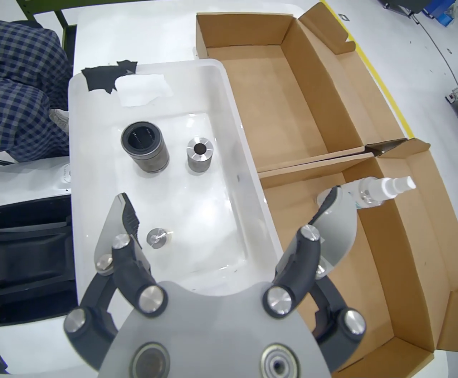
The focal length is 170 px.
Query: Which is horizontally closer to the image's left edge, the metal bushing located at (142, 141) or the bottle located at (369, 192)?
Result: the metal bushing
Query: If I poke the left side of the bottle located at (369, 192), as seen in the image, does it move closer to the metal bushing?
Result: no
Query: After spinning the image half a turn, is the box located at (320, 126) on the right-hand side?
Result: no
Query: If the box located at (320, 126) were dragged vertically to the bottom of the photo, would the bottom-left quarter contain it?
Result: no
